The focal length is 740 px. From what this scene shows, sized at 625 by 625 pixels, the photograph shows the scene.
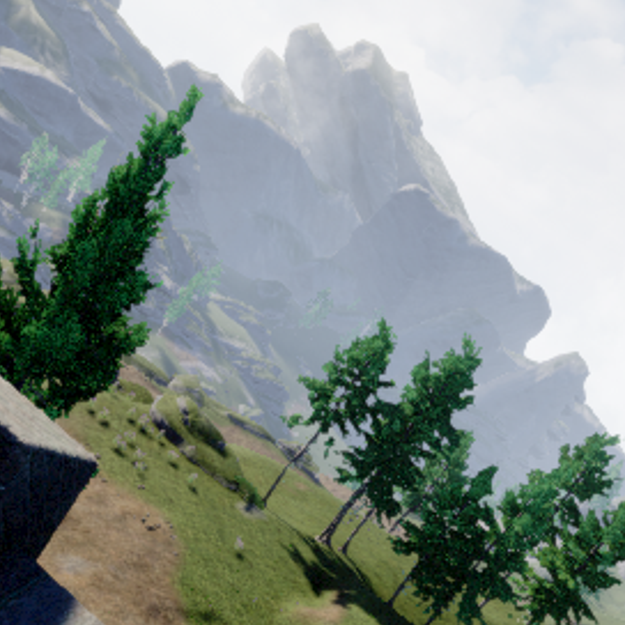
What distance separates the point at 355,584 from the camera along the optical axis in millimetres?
36981

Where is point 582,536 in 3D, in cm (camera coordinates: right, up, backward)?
(1409, -1192, -4013)

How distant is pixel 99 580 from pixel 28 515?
24.3m

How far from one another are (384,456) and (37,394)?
29455mm

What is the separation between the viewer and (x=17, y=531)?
4.32 metres

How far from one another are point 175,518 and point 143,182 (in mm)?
25675

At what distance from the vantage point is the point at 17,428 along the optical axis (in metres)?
3.73

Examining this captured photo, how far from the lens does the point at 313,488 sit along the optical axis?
51116mm

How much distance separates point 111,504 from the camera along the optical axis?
31610 mm

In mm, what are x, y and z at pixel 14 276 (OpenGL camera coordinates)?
(-28874, 3367, -68755)

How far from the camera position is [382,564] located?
1731 inches

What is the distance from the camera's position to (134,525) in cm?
3094

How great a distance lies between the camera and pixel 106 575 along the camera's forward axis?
26.7m

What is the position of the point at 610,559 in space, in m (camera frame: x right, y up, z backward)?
(14.93, -12.61, -38.63)

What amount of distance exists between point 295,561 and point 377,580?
7.10 metres

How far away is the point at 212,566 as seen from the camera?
3168 cm
